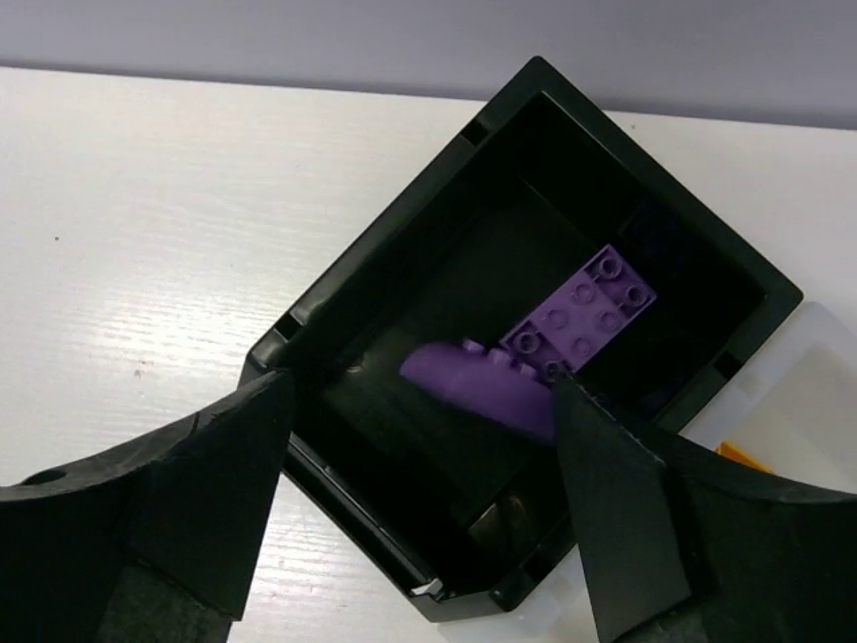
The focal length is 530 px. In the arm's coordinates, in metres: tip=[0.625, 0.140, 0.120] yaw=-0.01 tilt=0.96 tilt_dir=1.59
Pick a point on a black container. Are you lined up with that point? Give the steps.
Black container: pixel (334, 315)
Where the gripper would land if lowered vertically: (435, 377)
Offset right in the image ≈ -0.033 m
Offset up in the image ≈ 0.023 m
Image right, in the arm's axes = (cos(yaw), sin(yaw)) = (cos(-0.01), sin(-0.01)) = (1.000, -0.010)
Image up, in the arm's axes = (-sin(yaw), cos(yaw)) = (0.010, 1.000)
Move = offset right × image right + offset up × image up = -0.033 × (1.000, -0.010) + 0.023 × (0.010, 1.000) = (-0.033, 0.023) m
Goal = tip + move = (0.625, 0.140) + (-0.033, 0.023) = (0.592, 0.163) m
Distance to move = √((-0.033)² + 0.023²) = 0.040 m
Lined up (within 0.02 m)? 0.040 ≥ 0.02, so no
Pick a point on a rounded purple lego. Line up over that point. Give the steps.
Rounded purple lego: pixel (490, 389)
Where the gripper would land if lowered vertically: (435, 377)
Offset right in the image ≈ 0.023 m
Offset up in the image ≈ -0.004 m
Image right, in the arm's axes = (cos(yaw), sin(yaw)) = (cos(-0.01), sin(-0.01)) = (1.000, -0.010)
Image up, in the arm's axes = (-sin(yaw), cos(yaw)) = (0.010, 1.000)
Move = offset right × image right + offset up × image up = 0.023 × (1.000, -0.010) + (-0.004) × (0.010, 1.000) = (0.023, -0.004) m
Goal = tip + move = (0.625, 0.140) + (0.023, -0.004) = (0.648, 0.136) m
Distance to move = √(0.023² + (-0.004)²) = 0.023 m
Lined up already (within 0.02 m)? 0.023 ≥ 0.02, so no
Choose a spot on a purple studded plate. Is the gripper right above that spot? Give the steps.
Purple studded plate: pixel (584, 315)
Where the gripper would land if lowered vertically: (435, 377)
Offset right in the image ≈ 0.064 m
Offset up in the image ≈ 0.027 m
Image right, in the arm's axes = (cos(yaw), sin(yaw)) = (cos(-0.01), sin(-0.01)) = (1.000, -0.010)
Image up, in the arm's axes = (-sin(yaw), cos(yaw)) = (0.010, 1.000)
Move = offset right × image right + offset up × image up = 0.064 × (1.000, -0.010) + 0.027 × (0.010, 1.000) = (0.064, 0.026) m
Goal = tip + move = (0.625, 0.140) + (0.064, 0.026) = (0.689, 0.166) m
Distance to move = √(0.064² + 0.026²) = 0.069 m
Lined up (within 0.02 m)? 0.069 ≥ 0.02, so no
